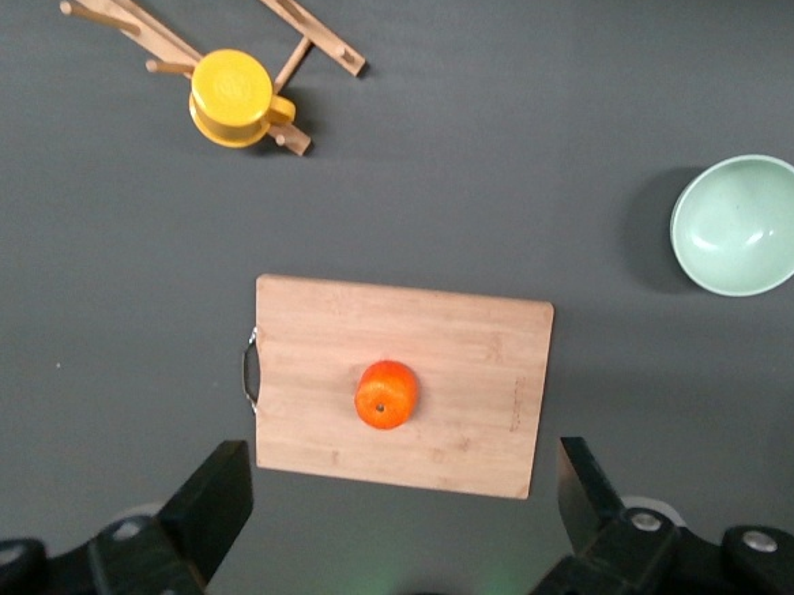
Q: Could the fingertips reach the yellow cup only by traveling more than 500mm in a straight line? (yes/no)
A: No.
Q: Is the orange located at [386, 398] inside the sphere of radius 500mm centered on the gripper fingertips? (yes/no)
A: Yes.
